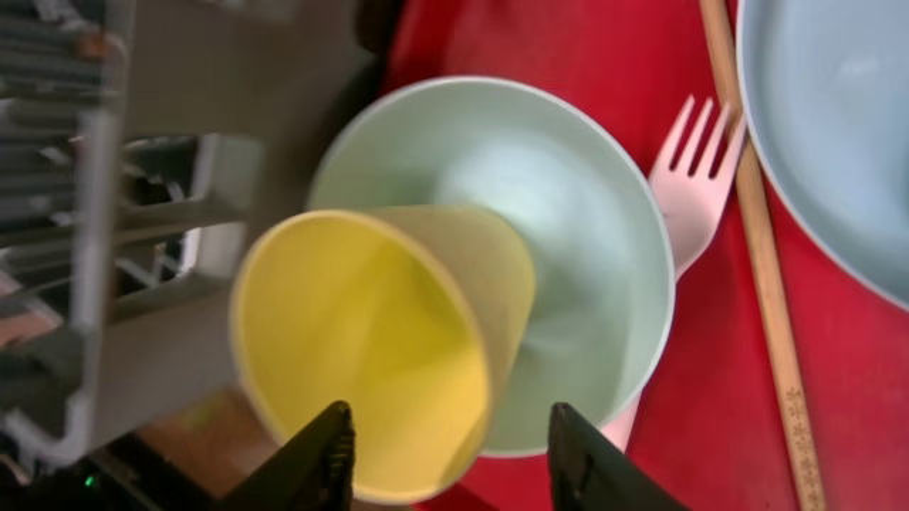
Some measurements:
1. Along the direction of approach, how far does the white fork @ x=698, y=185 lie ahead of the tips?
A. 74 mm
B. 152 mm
A
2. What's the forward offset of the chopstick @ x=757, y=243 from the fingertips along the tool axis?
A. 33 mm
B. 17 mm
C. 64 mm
C
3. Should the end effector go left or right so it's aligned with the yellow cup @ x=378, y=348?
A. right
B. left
B
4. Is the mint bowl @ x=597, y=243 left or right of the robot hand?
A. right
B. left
A
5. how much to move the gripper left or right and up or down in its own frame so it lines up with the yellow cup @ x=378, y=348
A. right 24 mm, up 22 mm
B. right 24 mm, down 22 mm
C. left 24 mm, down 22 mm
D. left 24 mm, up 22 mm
C
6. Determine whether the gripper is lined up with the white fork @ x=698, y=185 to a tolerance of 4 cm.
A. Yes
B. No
B
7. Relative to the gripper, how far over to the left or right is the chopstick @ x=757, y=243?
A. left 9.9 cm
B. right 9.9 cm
B
